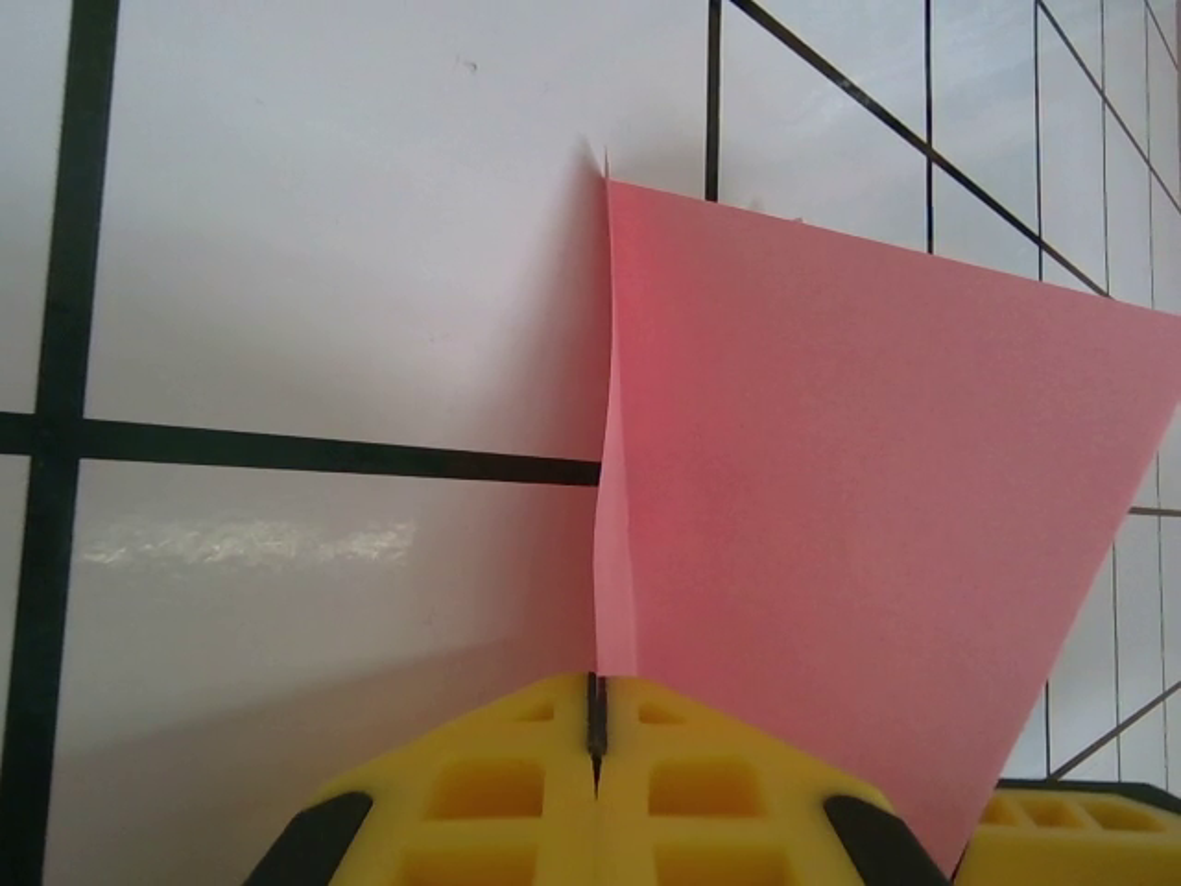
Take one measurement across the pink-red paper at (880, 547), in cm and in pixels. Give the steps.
True span ~ 7.8 cm
Edge pixels: (602, 478), (1082, 598)
Span in the image = sqrt((1082 - 602)**2 + (598 - 478)**2) = 495 px
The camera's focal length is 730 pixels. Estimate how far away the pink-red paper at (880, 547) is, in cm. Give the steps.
Depth = focal length * true span / span in the image = 730 * 7.8 / 495 = 11.5 cm
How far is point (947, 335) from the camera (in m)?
0.11
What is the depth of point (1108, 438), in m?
0.11
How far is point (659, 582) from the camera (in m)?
0.11
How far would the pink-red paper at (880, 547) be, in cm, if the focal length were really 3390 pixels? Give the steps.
Depth = focal length * true span / span in the image = 3390 * 7.8 / 495 = 53.4 cm
